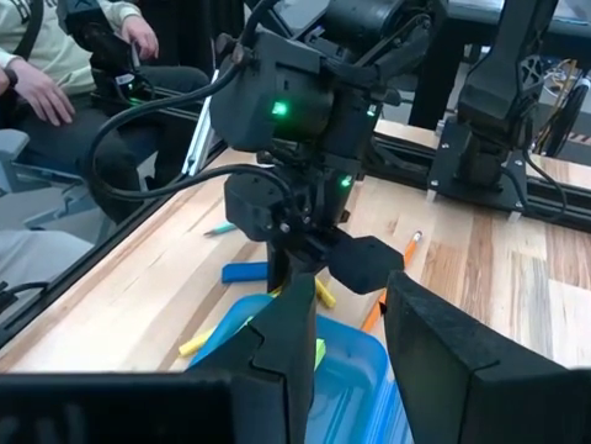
If a detector's box for the small blue eraser at 241,271 landed squarely on the orange pencil at 373,316, is the box displaced to the left or right of where it belongs? Format: JSON

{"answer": "right"}

Leave the leftmost of the two items and take the other. Which one gets taken, the orange pencil at 373,316 or the small blue eraser at 241,271? Format: JSON

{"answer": "the orange pencil"}

